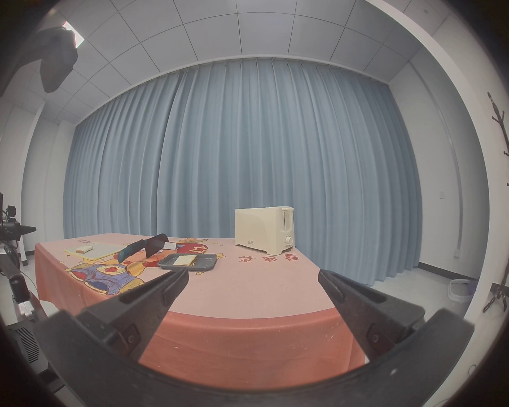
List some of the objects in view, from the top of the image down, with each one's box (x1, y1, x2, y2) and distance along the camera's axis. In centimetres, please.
- blue curtain: [64, 59, 422, 284]; 128.2 cm
- cream toaster: [235, 206, 294, 255]; 45.3 cm
- dark gray tray: [158, 253, 217, 271]; 36.9 cm
- bread slice: [173, 255, 196, 266]; 35.2 cm

